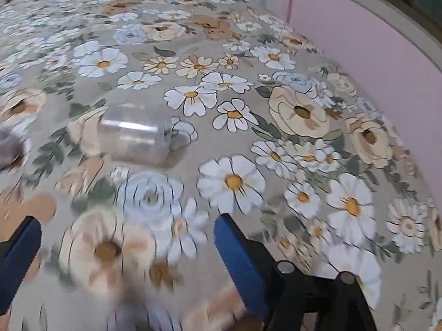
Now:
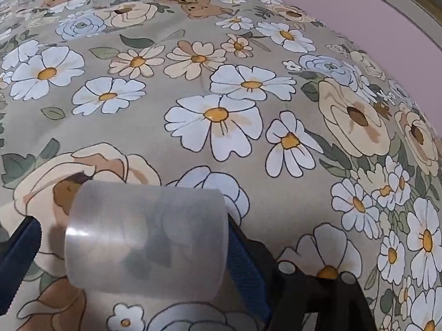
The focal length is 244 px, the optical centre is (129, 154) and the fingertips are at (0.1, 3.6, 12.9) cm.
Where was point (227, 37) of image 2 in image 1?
[224, 55]
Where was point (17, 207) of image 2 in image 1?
[77, 126]
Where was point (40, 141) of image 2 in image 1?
[95, 99]
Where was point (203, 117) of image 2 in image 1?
[183, 94]
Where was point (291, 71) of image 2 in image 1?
[261, 80]
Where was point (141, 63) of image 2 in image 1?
[163, 65]
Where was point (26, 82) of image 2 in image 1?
[89, 67]
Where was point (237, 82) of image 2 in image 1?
[217, 82]
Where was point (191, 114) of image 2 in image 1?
[178, 93]
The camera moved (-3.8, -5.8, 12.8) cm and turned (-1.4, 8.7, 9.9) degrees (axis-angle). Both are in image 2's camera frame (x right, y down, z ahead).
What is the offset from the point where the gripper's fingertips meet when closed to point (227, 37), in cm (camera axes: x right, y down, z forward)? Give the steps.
Same point in image 1: (224, 55)
Lens distortion: large, but it has little effect on this depth
Corrected for the turn = (224, 55) rotated by (1.4, -8.7, -9.9) degrees = (166, 41)
Shift in x = 166 - 227 = -61 px
Pixels from centre = 166 - 129 = 37 px
Depth = (focal length * move right - pixels from centre * move ahead) / shift = (244 * (-3.8) - 37 * 12.8) / (-61) = (-927.2 - 473.6) / (-61) = -1400.8 / (-61) = 23.0 cm
Right of the camera ~ 10.8 cm
Down from the camera ~ -12.8 cm
From the fingertips = (right, down, depth) - fingertips = (10.8, -12.8, 23.0) - (0.1, 3.6, 12.9) = (10.7, -16.4, 10.1) cm
Between the fingers? no
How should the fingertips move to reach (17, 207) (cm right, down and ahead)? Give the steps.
Same point in image 1: (77, 126)
Lens distortion: too large to triangulate
Depth ~ 13.5 cm
Right of the camera ~ -6.8 cm
Down from the camera ~ 3.3 cm
From the fingertips = (right, down, depth) - fingertips = (-6.8, 3.3, 13.5) - (0.1, 3.6, 12.9) = (-6.9, -0.3, 0.6) cm
Between the fingers? no
